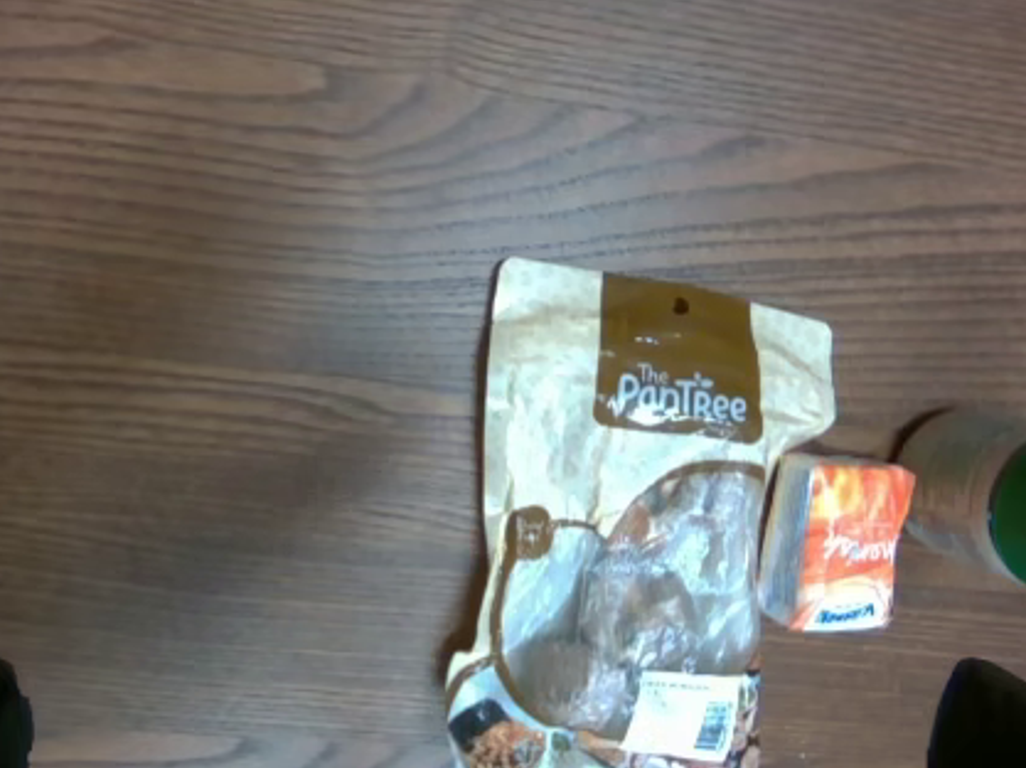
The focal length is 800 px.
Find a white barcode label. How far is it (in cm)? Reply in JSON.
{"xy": [685, 712], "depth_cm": 33.6}
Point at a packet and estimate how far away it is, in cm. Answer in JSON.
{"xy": [658, 380], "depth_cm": 32.0}
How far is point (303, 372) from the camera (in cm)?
33.0
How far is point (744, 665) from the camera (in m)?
0.344
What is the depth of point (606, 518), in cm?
33.2
